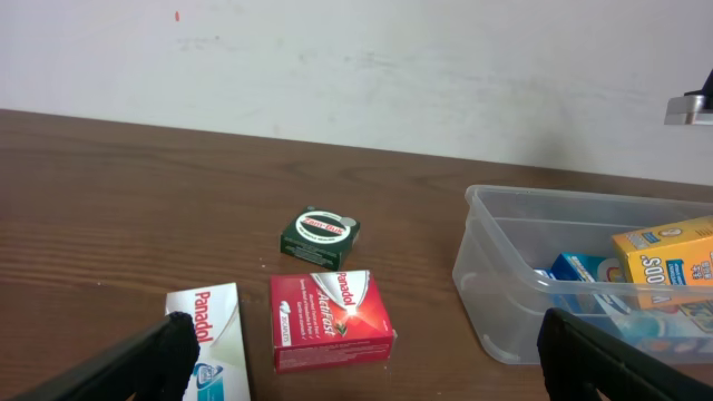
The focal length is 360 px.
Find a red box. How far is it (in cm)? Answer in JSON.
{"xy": [332, 330], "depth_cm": 26.1}
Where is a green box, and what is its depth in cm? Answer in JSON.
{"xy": [318, 238], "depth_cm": 35.6}
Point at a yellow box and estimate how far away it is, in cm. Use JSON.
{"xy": [664, 252], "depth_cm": 30.2}
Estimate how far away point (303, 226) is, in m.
0.367
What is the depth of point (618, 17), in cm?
53.4
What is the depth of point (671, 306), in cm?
25.5
